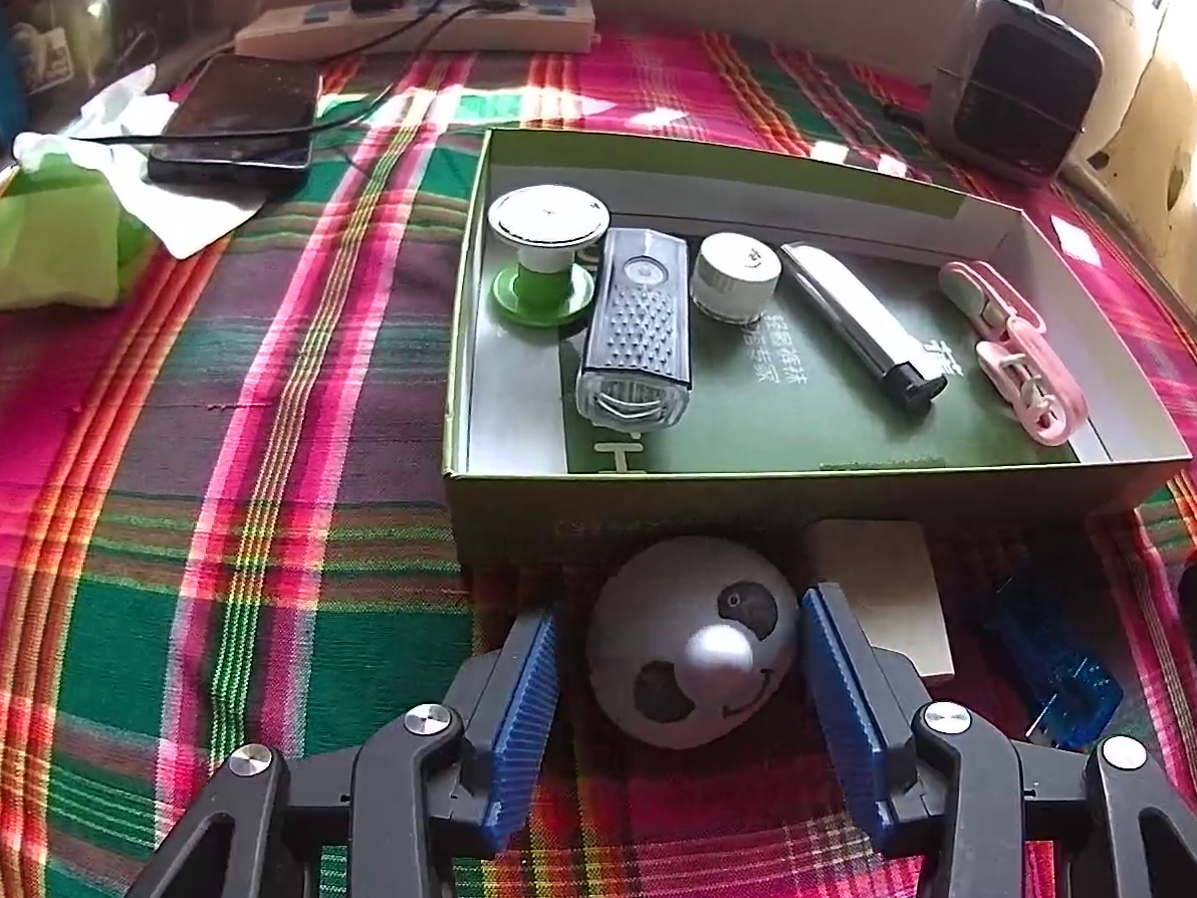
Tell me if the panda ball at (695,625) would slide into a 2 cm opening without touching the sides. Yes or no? no
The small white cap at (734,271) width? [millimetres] Around 27 mm across.
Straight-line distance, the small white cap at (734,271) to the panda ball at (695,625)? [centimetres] Roughly 11.8 cm in a straight line.
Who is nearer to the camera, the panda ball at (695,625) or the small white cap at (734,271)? the panda ball
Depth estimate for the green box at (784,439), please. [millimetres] Its depth is about 175 mm.
